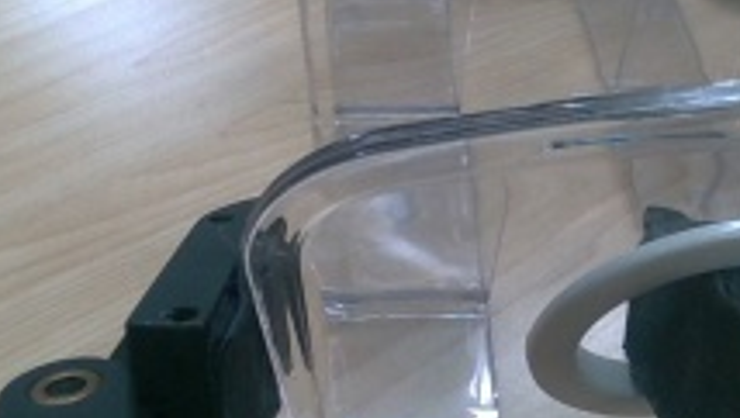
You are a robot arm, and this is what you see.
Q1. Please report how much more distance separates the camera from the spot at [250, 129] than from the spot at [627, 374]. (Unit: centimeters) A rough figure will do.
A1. ~17 centimeters

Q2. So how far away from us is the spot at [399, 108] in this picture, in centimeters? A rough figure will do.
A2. ~28 centimeters

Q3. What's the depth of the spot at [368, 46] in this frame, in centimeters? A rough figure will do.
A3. ~30 centimeters

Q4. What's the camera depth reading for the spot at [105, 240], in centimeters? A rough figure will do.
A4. ~25 centimeters

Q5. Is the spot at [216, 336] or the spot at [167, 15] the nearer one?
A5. the spot at [216, 336]

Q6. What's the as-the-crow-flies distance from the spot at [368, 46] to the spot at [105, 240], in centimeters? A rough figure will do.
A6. ~13 centimeters

